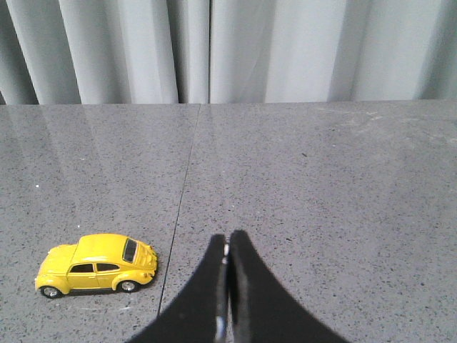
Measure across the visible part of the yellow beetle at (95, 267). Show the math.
Real span ≈ 4.9 cm
Endpoints: (92, 234), (97, 289)
Span in the image = √((97 - 92)² + (289 - 234)²) = 55 px
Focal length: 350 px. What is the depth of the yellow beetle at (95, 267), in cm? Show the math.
Distance = focal length · real span / span in the image = 350 · 4.9 / 55 = 31.2 cm
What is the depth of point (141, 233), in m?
0.385
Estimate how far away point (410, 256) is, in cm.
35.0
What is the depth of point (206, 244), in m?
0.368
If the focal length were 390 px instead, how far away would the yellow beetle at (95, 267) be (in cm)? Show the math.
Distance = focal length · real span / span in the image = 390 · 4.9 / 55 = 34.7 cm
